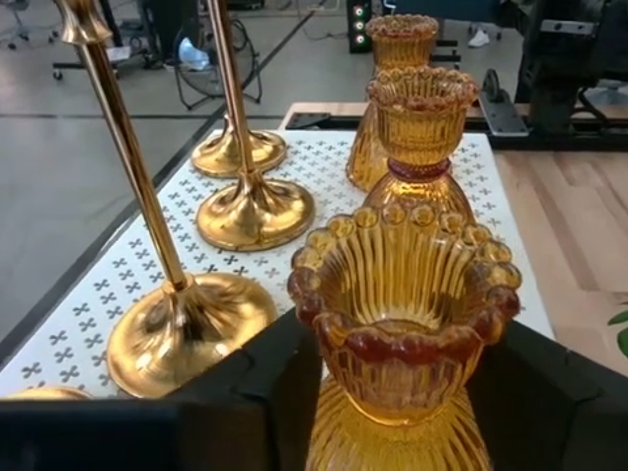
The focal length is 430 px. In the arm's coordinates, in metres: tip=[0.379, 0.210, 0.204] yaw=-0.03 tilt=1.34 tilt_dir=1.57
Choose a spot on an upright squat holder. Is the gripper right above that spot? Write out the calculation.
Upright squat holder: pixel (403, 308)
Spot straight below the gripper: (391, 314)
Gap right in the image ≈ 0.003 m
Gap up in the image ≈ -0.003 m
Image right, in the arm's axes = (cos(yaw), sin(yaw)) = (cos(-0.03), sin(-0.03)) = (1.000, -0.030)
Image up, in the arm's axes = (-sin(yaw), cos(yaw)) = (0.030, 1.000)
Move = gap right × image right + gap up × image up = 0.003 × (1.000, -0.030) + (-0.003) × (0.030, 1.000) = (0.003, -0.003) m
Goal = tip + move = (0.379, 0.210) + (0.003, -0.003) = (0.382, 0.207) m
Distance to move = √(0.003² + (-0.003)²) = 0.004 m
Lined up (within 0.02 m)? 0.004 < 0.02, so yes
